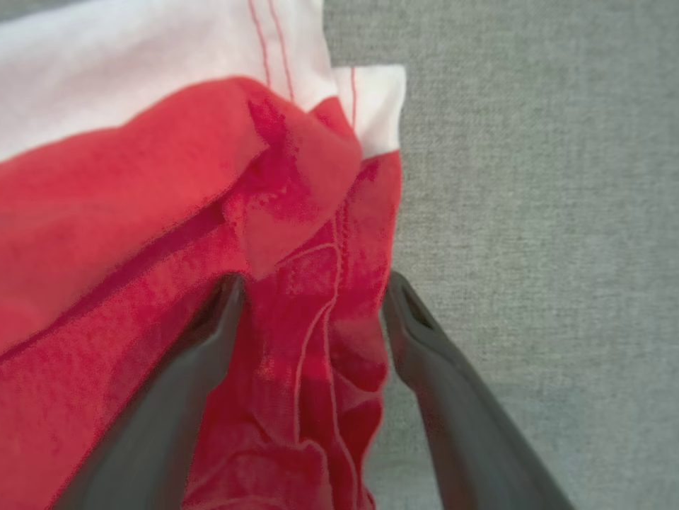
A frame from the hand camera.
Tell me how far into the scene the spot at <631, 411> sits, measured from the camera. Report lengths in cm. Number only.
12.0
Roughly how far is the spot at <527, 277> from the spot at <540, 78> in the actual scene (cm)? Number only.
5.5
Could you estimate how far the spot at <398, 435> is from the camera (cm)? Number only.
10.8
Along the viewing direction, how far away is the spot at <401, 465> (cm)? Number only.
10.9
How far is the spot at <401, 465> from the spot at <489, 278> (cm)? Number only.
6.3
How far does the camera sit from the spot at <513, 131> (cm)? Number only.
10.2
What's the depth to the spot at <527, 277> (cm)? Number only.
10.7
Check whether the distance from the camera to the spot at <540, 78> exceeds 20 centimetres. Reply YES or NO.
NO
